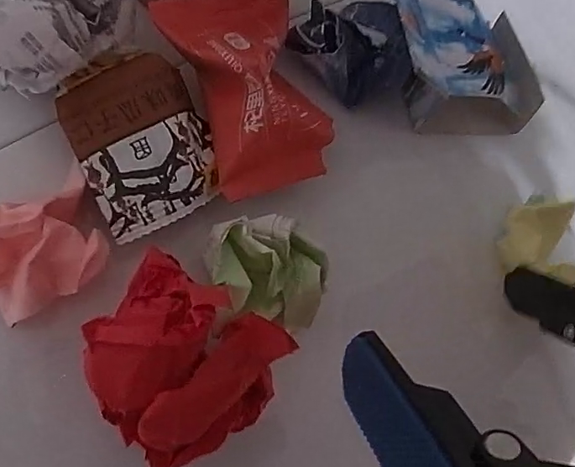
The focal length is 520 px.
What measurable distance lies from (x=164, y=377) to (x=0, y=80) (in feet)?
0.375

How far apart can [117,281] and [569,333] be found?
0.164 metres

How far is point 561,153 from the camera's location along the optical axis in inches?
9.59

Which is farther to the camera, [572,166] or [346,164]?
[572,166]

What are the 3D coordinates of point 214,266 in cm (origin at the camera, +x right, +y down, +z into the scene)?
(-2.2, 1.0, 15.8)

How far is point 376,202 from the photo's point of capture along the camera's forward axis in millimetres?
195

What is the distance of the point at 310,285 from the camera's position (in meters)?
0.158

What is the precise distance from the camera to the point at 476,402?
18.9 cm

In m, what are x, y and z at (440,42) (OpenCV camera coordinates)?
(0.064, -0.072, 0.191)

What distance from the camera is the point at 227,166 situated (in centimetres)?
16.2

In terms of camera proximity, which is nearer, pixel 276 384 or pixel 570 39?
pixel 276 384

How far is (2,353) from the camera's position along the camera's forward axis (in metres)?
0.138

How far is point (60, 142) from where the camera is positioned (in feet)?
0.529

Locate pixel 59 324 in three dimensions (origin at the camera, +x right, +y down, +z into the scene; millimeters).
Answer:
(-69, 29, 146)

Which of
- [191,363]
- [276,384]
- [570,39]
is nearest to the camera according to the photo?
[191,363]

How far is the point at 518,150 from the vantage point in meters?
0.232

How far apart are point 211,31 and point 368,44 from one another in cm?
6.2

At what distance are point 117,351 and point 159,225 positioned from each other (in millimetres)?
52

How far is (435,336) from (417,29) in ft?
0.363

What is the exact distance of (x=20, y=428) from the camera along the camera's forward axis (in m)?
0.134

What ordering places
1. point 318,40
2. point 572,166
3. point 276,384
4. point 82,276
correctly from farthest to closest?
point 572,166 > point 318,40 > point 276,384 > point 82,276

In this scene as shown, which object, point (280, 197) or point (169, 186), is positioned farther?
point (280, 197)

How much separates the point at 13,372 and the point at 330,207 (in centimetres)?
12.1
